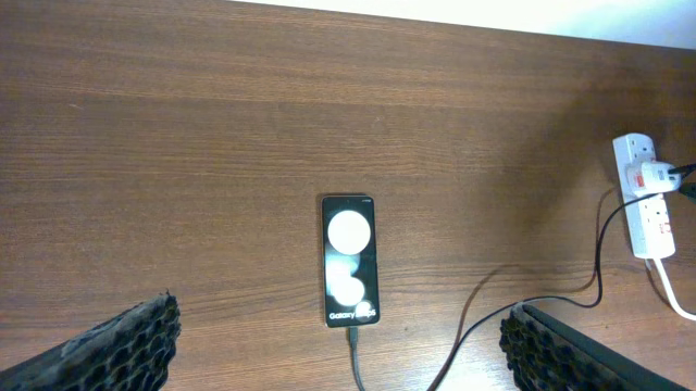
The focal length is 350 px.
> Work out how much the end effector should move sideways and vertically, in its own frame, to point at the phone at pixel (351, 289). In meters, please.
Right: 0.004 meters, then down: 0.232 meters.
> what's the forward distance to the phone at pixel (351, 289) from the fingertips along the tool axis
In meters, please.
Around 0.280 meters.
